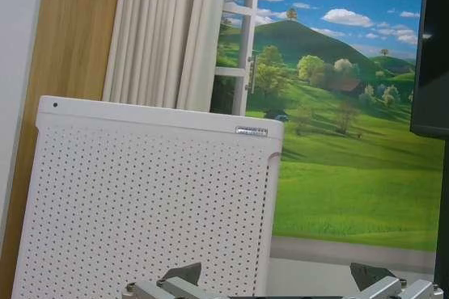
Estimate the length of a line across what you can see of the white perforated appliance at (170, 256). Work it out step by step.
Actual size ~ 53.0 cm
Edges: (22, 239), (266, 267)
Size in pixels = sqrt((266 - 22)**2 + (267 - 239)**2) = 246 px
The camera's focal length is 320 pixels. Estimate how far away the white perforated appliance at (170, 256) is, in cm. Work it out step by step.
Depth = focal length * actual size / size in pixels = 320 * 53.0 / 246 = 68.9 cm
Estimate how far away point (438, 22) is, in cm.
94.6
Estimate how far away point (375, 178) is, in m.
1.19
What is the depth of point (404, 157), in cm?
119.4
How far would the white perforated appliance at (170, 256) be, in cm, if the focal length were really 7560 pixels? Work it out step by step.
Depth = focal length * actual size / size in pixels = 7560 * 53.0 / 246 = 1628.8 cm
